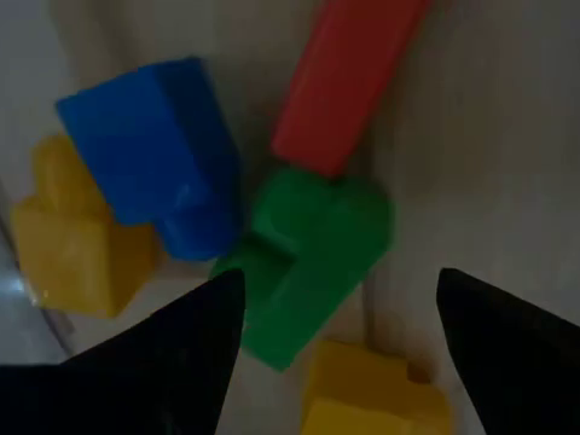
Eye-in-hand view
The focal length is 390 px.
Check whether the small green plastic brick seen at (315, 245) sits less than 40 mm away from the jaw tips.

yes

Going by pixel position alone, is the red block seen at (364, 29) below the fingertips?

No.

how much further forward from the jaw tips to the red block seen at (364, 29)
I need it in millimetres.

22 mm along the approach axis.

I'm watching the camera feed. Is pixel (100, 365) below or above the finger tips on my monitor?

In the photo, pixel (100, 365) is below the finger tips.

